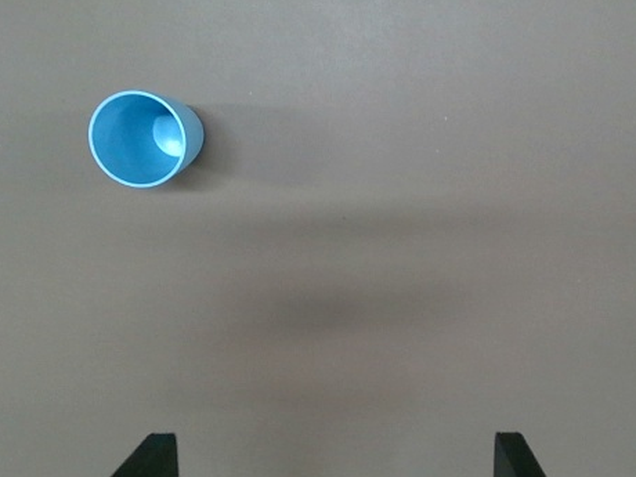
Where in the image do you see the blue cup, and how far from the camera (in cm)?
(144, 138), 53.5 cm

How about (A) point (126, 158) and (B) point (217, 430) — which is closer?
(A) point (126, 158)

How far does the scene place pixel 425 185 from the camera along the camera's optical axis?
55.2 cm

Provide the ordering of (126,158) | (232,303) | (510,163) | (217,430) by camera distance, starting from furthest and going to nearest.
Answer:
(217,430), (232,303), (510,163), (126,158)

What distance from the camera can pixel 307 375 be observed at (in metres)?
0.622

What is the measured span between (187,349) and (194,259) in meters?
0.108

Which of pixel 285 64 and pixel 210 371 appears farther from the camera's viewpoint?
pixel 210 371

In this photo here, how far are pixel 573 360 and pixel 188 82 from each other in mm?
519

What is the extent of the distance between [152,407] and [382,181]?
0.376 m

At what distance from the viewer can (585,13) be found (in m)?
0.495

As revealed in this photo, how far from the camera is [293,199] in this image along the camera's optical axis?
0.566 meters

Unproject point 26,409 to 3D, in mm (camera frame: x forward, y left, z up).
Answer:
(656, 338, -200)

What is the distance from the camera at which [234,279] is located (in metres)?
0.595

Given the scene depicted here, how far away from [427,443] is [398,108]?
0.397 metres

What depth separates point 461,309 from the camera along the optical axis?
58.8 centimetres

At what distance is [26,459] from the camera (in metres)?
0.677

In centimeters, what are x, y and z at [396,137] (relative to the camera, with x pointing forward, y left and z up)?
(54.1, -8.0, 10.2)

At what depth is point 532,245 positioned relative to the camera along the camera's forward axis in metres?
0.562
